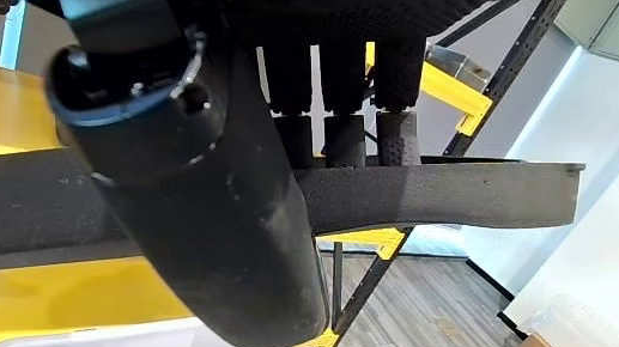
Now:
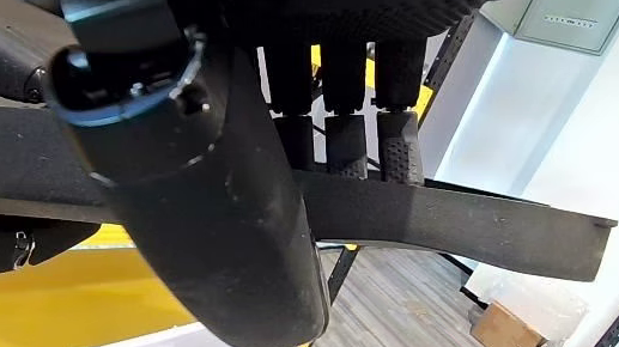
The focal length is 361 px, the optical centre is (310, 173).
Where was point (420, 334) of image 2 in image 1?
out of view
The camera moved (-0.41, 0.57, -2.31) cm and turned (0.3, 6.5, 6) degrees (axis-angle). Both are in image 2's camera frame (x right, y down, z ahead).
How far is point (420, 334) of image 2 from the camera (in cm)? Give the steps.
In image 1: out of view, so can't triangulate
Estimated depth ≈ 168.3 cm
